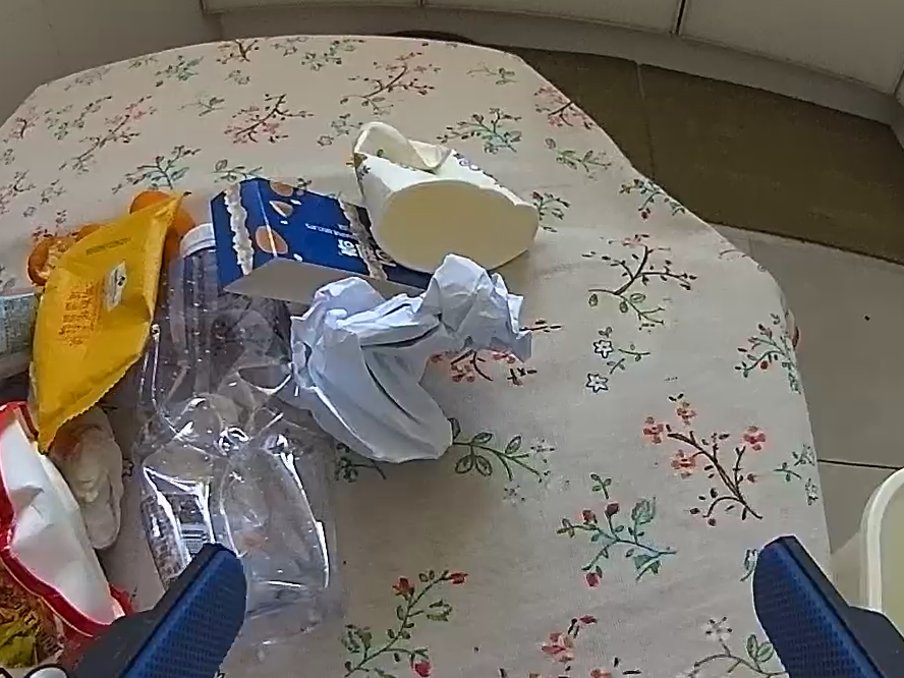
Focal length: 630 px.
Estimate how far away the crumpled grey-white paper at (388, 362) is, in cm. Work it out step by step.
Physical size ≈ 7.1 cm
Edge pixels: (328, 433), (475, 263)
Apparent size = √((475 - 328)² + (433 - 263)²) = 225 px
Distance = focal length × physical size / apparent size = 630 × 7.1 / 225 = 19.9 cm
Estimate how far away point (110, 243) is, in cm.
24.1
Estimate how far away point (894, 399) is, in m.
0.59
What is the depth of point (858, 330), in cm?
64.0
